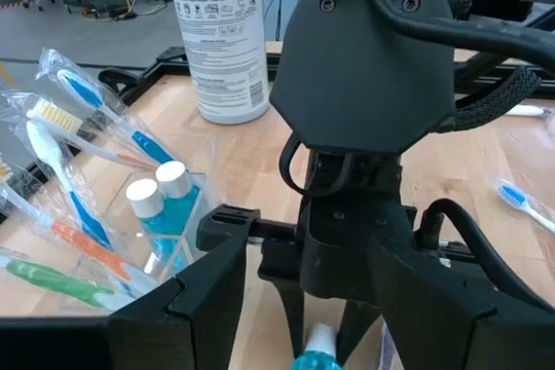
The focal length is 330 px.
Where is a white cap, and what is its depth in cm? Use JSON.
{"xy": [143, 194], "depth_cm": 23.8}
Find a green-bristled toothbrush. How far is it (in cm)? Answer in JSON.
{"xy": [38, 273], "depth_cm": 20.0}
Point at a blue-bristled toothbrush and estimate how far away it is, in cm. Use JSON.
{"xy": [511, 193], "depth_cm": 32.9}
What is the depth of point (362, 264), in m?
0.148
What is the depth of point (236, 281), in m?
0.091
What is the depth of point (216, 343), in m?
0.074
